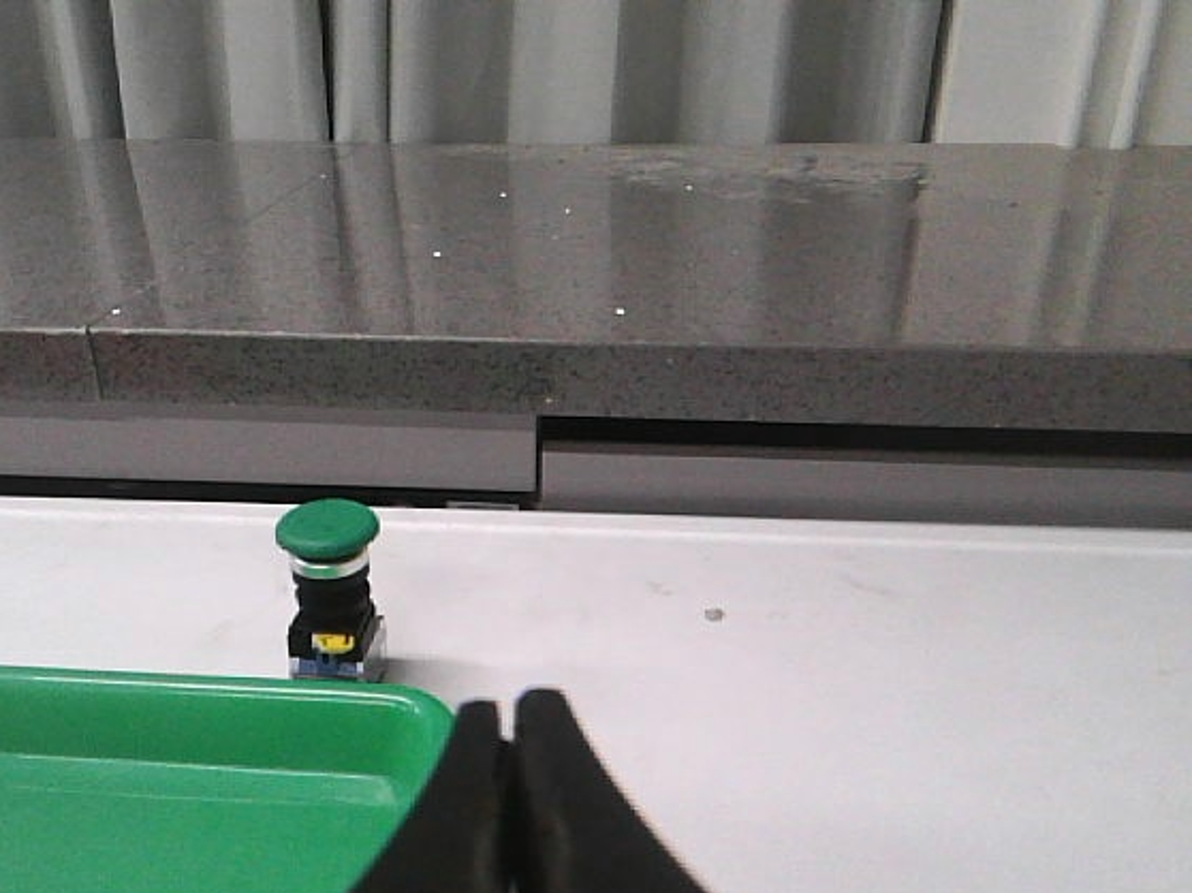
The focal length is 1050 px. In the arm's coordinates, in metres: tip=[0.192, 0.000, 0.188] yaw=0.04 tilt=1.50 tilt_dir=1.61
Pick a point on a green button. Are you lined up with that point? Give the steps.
Green button: at (330, 528)
Going straight down, the gripper lands: below the picture
Offset right in the picture ≈ -0.068 m
Offset up in the picture ≈ 0.253 m
Picture right, in the arm's axes = (cos(yaw), sin(yaw)) = (cos(0.04), sin(0.04)) = (0.999, 0.040)
Picture up, in the arm's axes = (-sin(yaw), cos(yaw)) = (-0.040, 0.999)
Move = offset right × picture right + offset up × picture up = -0.068 × (0.999, 0.040) + 0.253 × (-0.040, 0.999) = (-0.078, 0.250) m
New position = tip + move = (0.192, 0.000) + (-0.078, 0.250) = (0.114, 0.250) m
Length of the move = √((-0.078)² + 0.250²) = 0.262 m
Lined up (within 0.02 m)? 0.262 ≥ 0.02, so no
